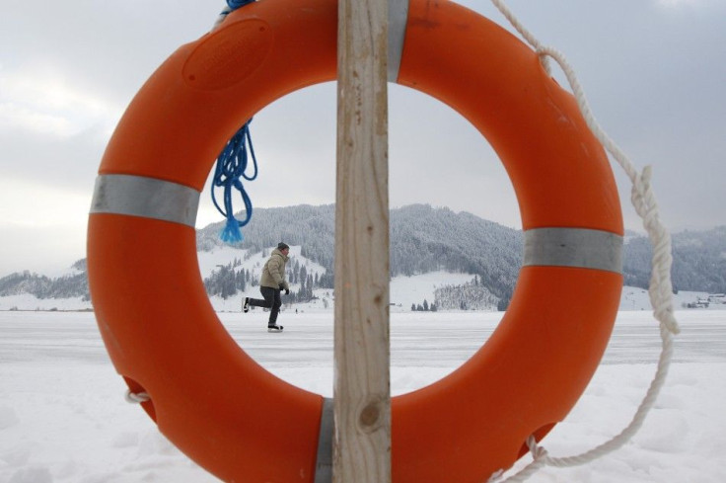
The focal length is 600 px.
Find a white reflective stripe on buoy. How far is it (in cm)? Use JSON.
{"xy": [145, 199], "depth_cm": 77.7}
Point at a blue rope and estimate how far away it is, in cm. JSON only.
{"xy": [232, 180], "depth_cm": 101.7}
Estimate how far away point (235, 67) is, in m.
0.80
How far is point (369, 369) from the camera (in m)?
0.62
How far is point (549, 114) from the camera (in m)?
0.82
